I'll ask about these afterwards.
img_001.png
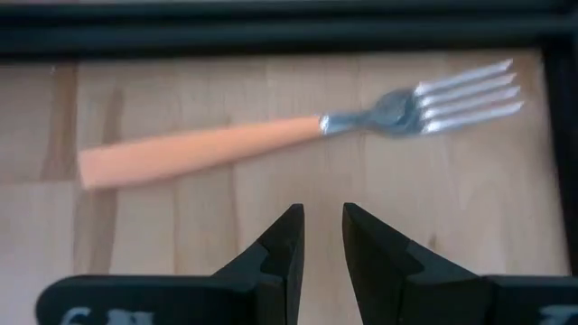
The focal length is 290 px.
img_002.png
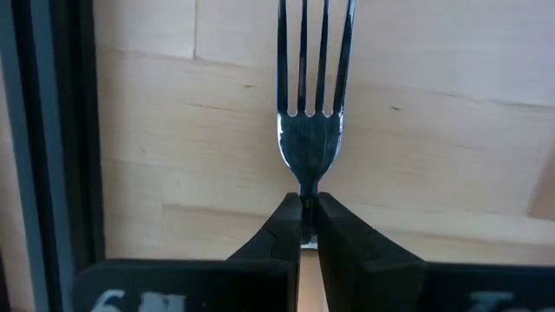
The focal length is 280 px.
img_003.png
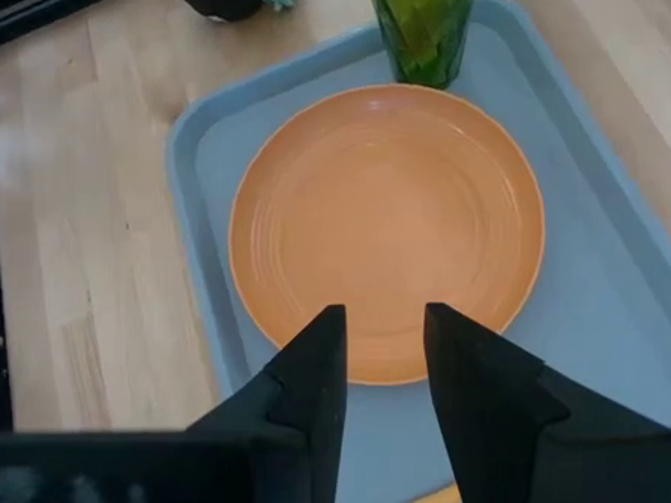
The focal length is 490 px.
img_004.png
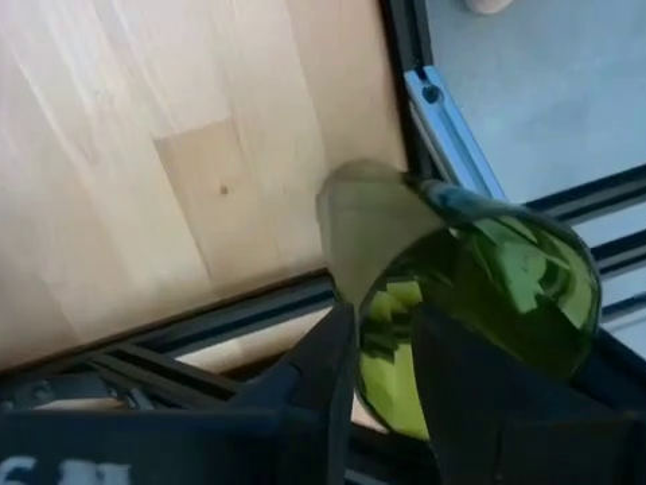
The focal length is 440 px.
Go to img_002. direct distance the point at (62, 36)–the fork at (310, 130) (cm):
9.2
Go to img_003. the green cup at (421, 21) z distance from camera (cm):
35.1
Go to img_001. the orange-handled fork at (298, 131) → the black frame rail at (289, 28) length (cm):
4.8
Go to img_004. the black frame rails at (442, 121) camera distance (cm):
25.6
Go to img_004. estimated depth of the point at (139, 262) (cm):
27.2
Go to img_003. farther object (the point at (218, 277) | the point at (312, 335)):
point at (218, 277)
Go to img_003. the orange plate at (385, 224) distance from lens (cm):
40.9
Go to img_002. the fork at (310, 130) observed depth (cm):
10.2
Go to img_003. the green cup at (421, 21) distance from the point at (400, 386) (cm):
27.2
